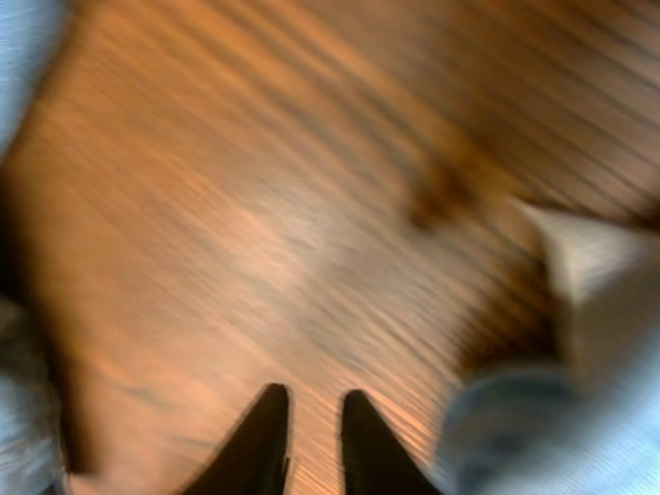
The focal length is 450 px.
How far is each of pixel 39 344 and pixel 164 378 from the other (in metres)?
0.062

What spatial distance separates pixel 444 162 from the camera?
10.5 cm

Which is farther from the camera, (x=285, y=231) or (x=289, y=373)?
(x=289, y=373)

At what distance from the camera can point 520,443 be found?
0.428 feet

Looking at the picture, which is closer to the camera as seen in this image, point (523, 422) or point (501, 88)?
point (501, 88)

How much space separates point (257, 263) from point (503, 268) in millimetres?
70

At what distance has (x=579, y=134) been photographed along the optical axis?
0.308 ft

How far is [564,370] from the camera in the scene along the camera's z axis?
0.120m

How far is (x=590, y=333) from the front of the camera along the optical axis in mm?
113

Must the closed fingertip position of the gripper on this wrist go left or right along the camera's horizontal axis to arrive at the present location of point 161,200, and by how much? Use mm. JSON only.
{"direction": "left", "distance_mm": 49}

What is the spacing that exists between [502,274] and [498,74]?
0.048 m

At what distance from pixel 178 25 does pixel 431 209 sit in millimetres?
78

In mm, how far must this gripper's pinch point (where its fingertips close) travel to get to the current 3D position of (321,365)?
53

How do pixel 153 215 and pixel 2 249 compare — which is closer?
pixel 153 215

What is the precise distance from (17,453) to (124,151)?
5.30 inches

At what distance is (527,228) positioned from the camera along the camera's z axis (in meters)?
0.106

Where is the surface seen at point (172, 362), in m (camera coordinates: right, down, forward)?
(-0.062, 0.045, 0.173)

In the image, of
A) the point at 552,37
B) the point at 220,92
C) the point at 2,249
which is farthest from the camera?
the point at 2,249

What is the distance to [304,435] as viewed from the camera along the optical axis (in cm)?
16.8

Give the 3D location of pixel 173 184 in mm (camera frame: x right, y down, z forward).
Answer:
(-47, -19, 133)

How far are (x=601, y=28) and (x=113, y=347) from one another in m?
0.190

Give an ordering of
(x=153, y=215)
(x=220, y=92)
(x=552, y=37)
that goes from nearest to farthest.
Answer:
(x=552, y=37), (x=220, y=92), (x=153, y=215)

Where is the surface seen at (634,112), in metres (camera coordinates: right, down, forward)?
(0.060, -0.027, 0.089)

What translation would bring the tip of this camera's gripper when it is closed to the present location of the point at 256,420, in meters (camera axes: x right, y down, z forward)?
(-0.009, -0.005, -0.020)

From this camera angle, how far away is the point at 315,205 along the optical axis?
12.1cm

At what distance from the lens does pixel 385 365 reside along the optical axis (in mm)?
139

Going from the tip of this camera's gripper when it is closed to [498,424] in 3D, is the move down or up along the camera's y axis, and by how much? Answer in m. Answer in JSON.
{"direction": "down", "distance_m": 0.018}
